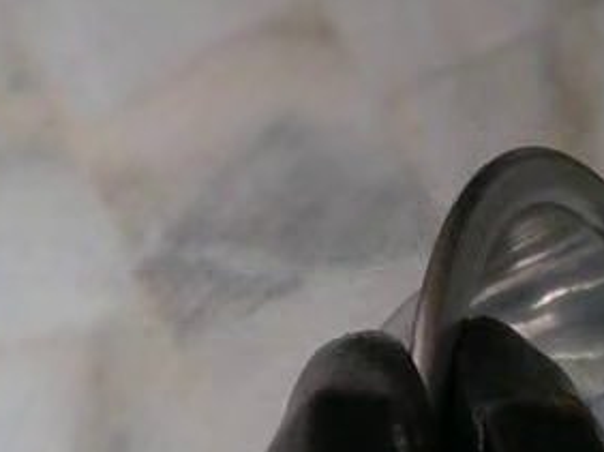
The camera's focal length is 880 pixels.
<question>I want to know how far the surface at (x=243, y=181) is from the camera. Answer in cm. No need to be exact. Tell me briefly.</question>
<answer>The depth of the surface at (x=243, y=181) is 79 centimetres.</answer>
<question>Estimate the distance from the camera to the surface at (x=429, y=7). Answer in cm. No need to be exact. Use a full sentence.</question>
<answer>Looking through the camera, the surface at (x=429, y=7) is about 84 centimetres away.</answer>
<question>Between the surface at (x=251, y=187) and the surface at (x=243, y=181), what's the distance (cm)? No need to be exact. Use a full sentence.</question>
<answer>The 3D distance between the surface at (x=251, y=187) and the surface at (x=243, y=181) comes to 1 centimetre.</answer>
